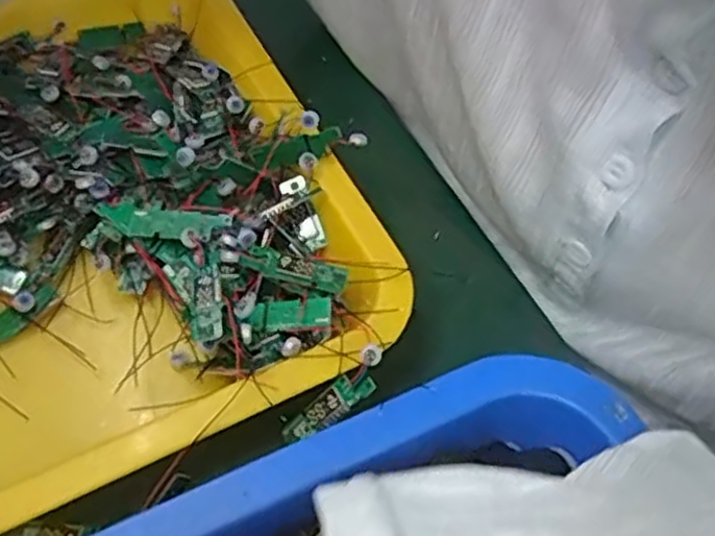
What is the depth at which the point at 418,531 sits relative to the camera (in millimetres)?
214

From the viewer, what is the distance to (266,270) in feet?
1.010

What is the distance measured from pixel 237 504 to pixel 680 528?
0.442 feet

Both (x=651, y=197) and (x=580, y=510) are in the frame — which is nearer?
(x=580, y=510)

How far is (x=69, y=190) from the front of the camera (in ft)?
1.080

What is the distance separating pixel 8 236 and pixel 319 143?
0.140 meters

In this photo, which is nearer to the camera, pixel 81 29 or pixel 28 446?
pixel 28 446

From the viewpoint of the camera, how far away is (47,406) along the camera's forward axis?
0.981ft

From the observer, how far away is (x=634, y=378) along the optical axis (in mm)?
311

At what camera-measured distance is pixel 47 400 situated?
30.0 cm

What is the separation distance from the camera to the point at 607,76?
9.86 inches

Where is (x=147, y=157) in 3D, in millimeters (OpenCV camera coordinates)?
(-94, -49, 334)

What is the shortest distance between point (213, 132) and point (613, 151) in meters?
0.181

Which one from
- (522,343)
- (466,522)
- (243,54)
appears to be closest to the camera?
(466,522)

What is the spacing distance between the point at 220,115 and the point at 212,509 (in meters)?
0.185

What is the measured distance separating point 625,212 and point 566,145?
31 millimetres

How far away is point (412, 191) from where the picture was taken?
36.8 cm

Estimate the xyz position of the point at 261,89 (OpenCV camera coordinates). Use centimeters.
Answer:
(-4.6, -8.6, 35.9)

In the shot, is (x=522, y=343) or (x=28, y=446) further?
(x=522, y=343)

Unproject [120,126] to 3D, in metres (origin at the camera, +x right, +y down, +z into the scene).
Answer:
(-0.109, -0.065, 0.343)

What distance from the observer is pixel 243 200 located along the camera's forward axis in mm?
337

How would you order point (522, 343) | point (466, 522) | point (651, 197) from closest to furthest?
point (466, 522) < point (651, 197) < point (522, 343)

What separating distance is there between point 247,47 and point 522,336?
18.9cm
